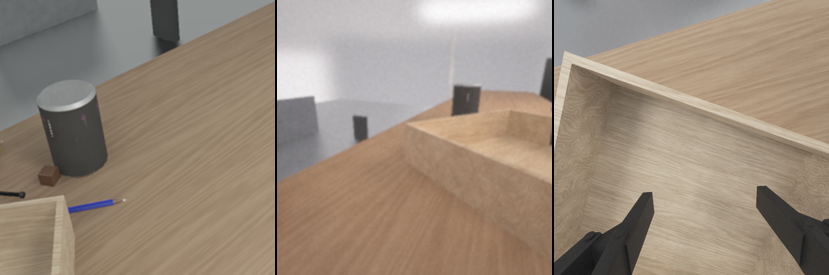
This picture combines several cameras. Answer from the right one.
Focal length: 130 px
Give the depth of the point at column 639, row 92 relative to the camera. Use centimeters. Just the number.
15.8
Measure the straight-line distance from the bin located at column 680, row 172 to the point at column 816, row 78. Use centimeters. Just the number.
20.9
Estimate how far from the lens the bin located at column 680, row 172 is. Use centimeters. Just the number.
17.2
